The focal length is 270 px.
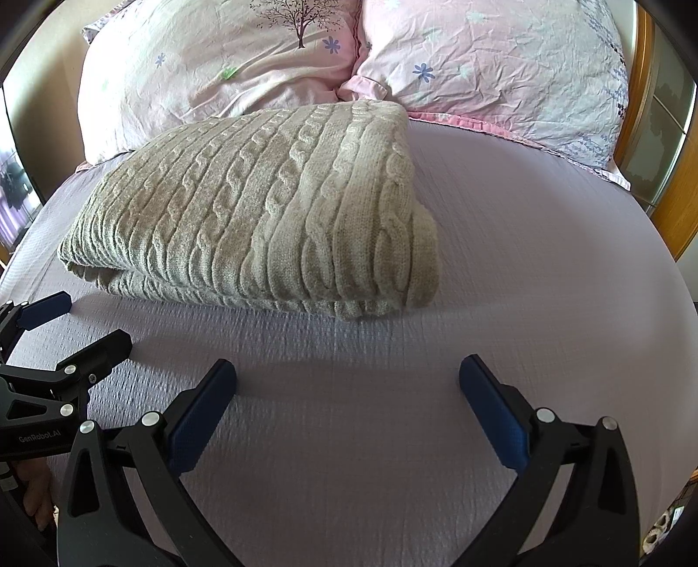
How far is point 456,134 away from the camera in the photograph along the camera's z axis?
0.28 m

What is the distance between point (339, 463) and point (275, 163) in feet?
0.47

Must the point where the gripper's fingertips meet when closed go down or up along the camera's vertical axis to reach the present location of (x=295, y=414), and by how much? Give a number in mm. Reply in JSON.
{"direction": "down", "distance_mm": 21}

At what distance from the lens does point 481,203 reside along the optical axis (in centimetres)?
19.2

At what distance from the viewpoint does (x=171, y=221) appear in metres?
0.11

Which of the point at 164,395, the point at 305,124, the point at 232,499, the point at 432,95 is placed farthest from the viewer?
the point at 432,95

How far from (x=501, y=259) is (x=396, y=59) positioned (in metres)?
0.27

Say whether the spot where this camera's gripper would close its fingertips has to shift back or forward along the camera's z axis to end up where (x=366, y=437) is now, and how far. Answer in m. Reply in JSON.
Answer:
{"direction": "back", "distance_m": 0.029}

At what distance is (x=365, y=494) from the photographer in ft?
0.28

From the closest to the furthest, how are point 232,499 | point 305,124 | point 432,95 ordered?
point 232,499
point 305,124
point 432,95

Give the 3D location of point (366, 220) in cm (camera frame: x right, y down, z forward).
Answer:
(0.6, -2.1, 8.8)

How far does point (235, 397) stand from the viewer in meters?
0.11

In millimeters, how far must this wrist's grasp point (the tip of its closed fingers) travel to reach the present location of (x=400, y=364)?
25

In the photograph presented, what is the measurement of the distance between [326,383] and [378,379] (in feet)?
0.08

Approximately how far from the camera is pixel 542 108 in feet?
0.75

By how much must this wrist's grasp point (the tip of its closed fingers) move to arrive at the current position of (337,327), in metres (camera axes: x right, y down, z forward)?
(-0.007, -0.015, 0.003)

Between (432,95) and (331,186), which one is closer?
(331,186)

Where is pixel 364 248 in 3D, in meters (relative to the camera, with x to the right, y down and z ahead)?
(0.005, -0.011, 0.086)

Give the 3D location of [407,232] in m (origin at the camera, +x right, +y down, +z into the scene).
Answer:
(0.019, -0.017, 0.087)

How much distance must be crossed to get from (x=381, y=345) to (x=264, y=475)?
0.269 ft

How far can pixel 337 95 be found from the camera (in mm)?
297

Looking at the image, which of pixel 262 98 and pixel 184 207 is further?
pixel 262 98

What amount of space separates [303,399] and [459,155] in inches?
10.36

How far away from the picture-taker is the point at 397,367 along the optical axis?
4.69 inches

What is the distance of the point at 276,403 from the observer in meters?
0.11

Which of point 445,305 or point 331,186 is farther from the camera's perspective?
point 445,305

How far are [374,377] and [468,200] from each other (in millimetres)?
157
